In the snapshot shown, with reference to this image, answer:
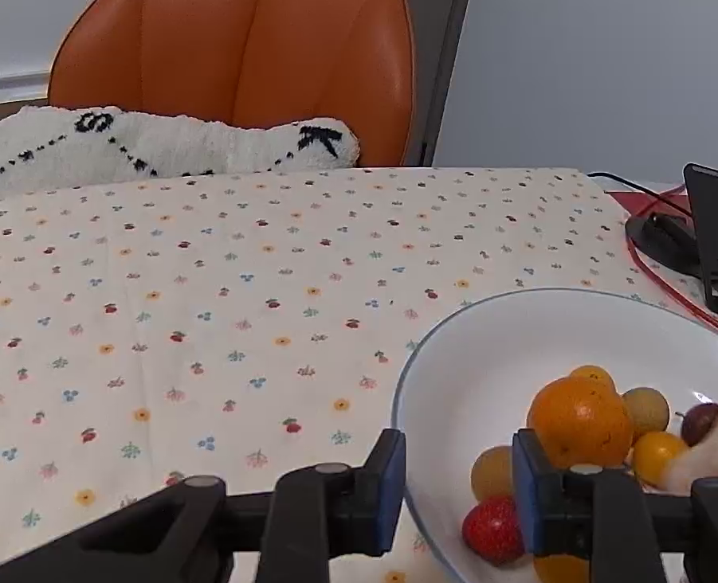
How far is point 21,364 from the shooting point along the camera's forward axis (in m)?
0.253

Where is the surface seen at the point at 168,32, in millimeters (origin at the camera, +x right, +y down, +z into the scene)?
(-254, -326, 681)

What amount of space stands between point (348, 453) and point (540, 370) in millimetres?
98

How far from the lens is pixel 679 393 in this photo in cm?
26.0

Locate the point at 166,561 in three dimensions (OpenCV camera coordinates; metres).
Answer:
(-0.027, 0.036, 0.072)

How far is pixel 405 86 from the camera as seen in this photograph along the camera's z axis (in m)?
0.618

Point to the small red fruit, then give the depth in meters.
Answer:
(494, 530), 0.180 meters

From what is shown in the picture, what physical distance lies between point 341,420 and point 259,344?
0.061 metres

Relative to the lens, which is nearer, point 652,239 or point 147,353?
point 147,353

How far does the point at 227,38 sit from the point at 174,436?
1.985ft

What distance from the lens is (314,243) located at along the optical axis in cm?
36.8

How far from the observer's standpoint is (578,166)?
4.042ft

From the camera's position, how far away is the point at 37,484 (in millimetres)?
201

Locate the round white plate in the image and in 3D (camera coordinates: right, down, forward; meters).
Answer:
[634, 319], at (0.138, 0.014, 0.275)

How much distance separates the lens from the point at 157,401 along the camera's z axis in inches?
9.73

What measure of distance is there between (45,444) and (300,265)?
0.180 m

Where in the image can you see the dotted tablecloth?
(151, 327)

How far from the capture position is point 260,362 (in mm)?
275

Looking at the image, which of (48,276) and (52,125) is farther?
(52,125)

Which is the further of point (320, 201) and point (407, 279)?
point (320, 201)
